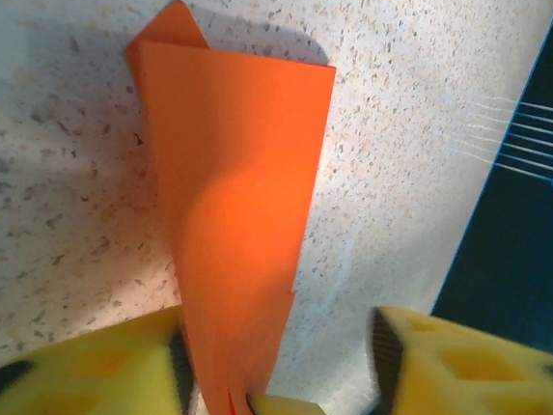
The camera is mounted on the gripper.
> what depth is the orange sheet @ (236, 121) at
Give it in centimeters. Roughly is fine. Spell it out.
eleven centimetres
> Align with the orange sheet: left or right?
left
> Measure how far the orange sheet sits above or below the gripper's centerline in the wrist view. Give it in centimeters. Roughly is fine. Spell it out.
four centimetres up
